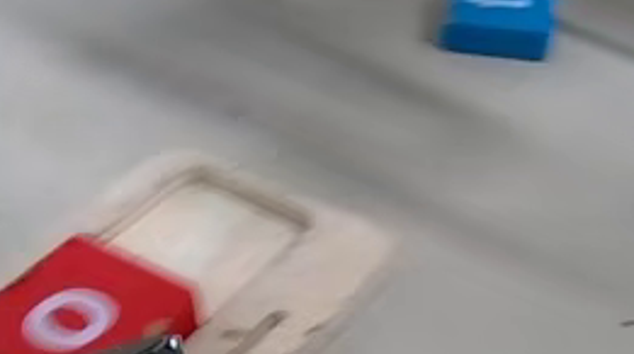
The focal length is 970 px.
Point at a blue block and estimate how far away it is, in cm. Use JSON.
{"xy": [499, 18], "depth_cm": 26.3}
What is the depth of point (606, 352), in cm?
19.0
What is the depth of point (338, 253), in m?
0.200
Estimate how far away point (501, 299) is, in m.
0.199
